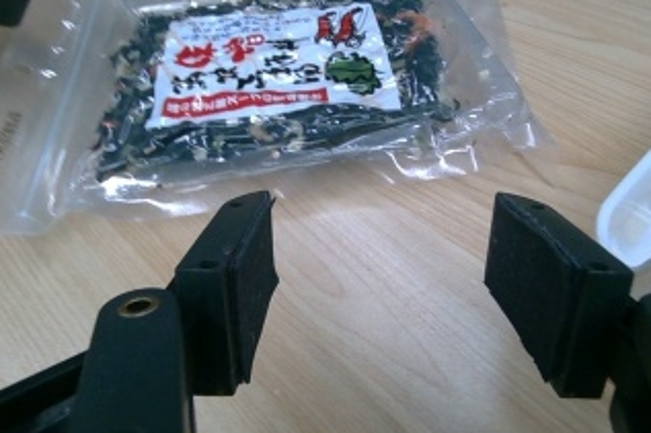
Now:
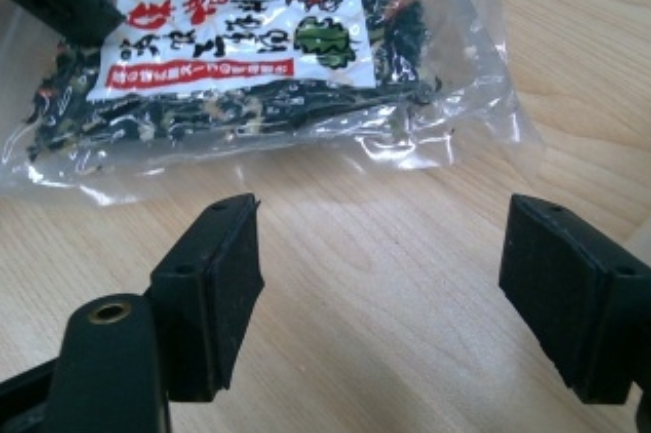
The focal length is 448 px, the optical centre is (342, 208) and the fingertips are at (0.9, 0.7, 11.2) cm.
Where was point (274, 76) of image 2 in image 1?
[311, 102]
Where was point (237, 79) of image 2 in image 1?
[277, 105]
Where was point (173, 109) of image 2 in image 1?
[223, 133]
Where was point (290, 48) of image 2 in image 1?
[322, 79]
